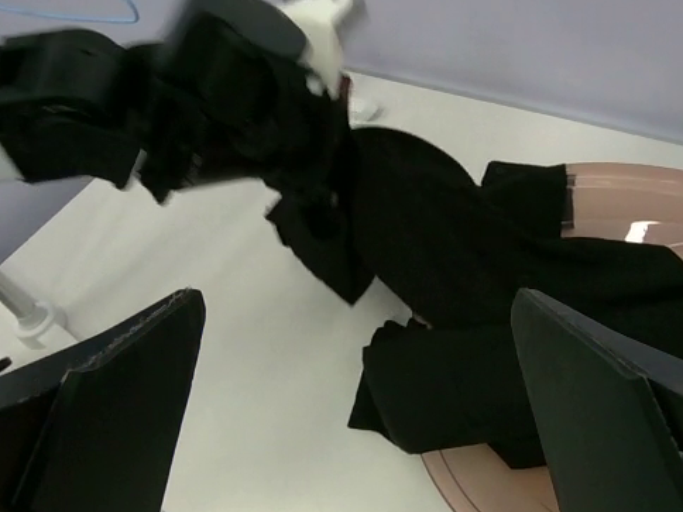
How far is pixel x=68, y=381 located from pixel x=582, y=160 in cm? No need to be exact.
approx. 76 cm
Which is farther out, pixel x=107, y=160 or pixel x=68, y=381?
pixel x=107, y=160
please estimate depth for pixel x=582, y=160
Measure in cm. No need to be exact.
approx. 74 cm
